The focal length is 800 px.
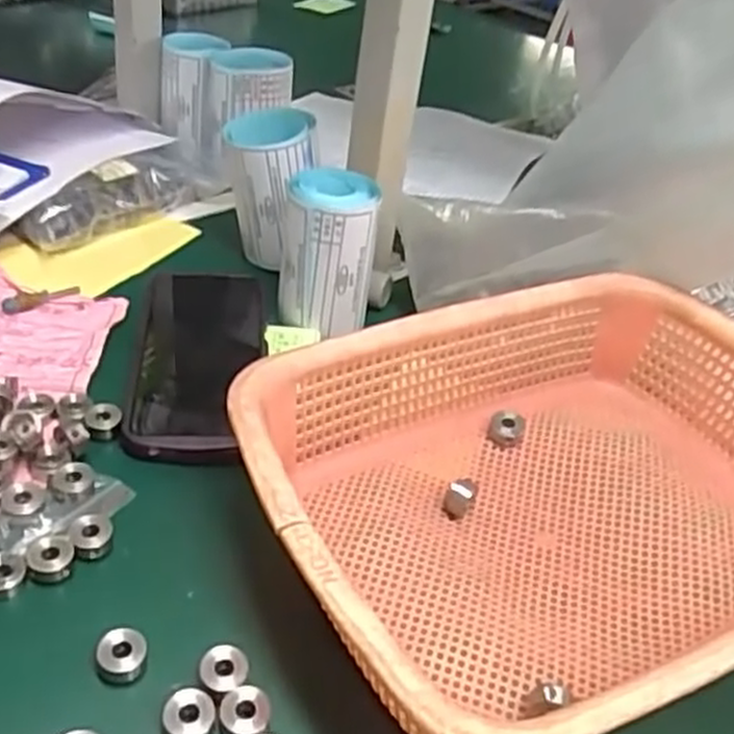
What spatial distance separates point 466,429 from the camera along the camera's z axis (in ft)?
1.58

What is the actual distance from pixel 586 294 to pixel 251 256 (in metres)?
0.25

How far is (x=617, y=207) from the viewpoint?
482 millimetres

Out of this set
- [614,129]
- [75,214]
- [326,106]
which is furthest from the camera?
[326,106]

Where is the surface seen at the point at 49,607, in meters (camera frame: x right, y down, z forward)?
(-0.140, 0.106, 0.353)

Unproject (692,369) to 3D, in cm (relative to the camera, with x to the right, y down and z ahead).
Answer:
(19.2, 0.1, 47.6)

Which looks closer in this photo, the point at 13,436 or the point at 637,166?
the point at 13,436

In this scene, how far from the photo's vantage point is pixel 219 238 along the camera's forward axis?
634mm

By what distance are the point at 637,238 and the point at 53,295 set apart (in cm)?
37.6

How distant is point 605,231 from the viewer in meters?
0.49

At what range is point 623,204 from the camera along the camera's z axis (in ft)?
1.57

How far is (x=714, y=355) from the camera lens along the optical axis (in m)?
0.46

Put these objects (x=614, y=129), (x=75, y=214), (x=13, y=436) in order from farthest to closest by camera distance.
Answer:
(x=75, y=214)
(x=614, y=129)
(x=13, y=436)

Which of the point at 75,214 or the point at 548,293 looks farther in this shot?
the point at 75,214

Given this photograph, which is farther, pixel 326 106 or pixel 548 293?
pixel 326 106

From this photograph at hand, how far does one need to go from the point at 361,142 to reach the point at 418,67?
0.06m

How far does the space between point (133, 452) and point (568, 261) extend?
0.29 meters

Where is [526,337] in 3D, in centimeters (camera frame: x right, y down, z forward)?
(9.4, -1.8, 47.1)

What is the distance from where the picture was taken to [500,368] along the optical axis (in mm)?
476

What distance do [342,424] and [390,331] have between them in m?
0.06

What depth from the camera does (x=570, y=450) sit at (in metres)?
0.47

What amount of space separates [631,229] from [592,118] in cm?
7.6

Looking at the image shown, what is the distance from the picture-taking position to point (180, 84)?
2.251 feet
